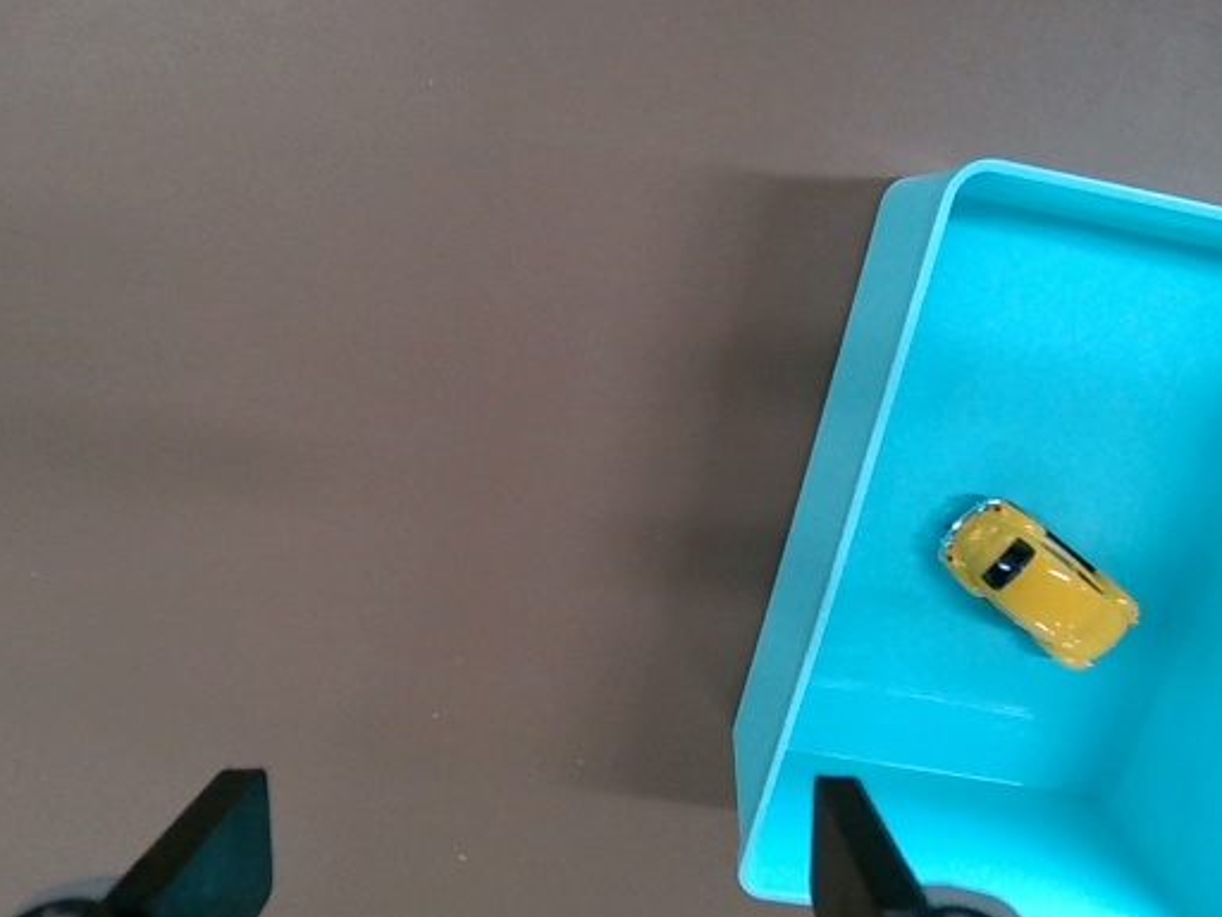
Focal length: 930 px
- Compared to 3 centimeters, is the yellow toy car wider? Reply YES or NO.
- YES.
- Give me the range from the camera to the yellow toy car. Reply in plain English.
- The yellow toy car sits about 43.1 centimeters away.
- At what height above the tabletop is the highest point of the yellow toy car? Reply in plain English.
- Its top is 3.6 centimeters up.
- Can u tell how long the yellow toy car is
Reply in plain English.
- It's about 9.4 centimeters long.
